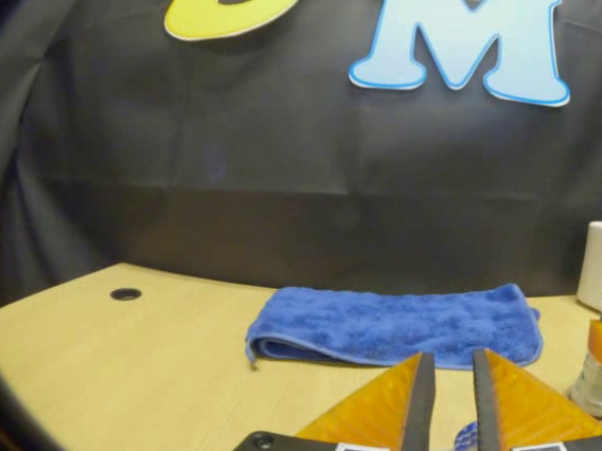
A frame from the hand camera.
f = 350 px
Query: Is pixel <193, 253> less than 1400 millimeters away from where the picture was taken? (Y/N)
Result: Y.
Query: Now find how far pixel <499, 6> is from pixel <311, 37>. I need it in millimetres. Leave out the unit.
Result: 372
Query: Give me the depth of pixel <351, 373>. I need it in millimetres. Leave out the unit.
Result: 355
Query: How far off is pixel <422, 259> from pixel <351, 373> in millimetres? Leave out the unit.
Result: 299
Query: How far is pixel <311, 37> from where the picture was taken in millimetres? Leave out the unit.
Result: 564
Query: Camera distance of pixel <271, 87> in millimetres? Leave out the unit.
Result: 594
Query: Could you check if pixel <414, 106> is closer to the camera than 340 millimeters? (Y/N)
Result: N.
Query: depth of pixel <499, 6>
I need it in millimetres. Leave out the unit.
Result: 452
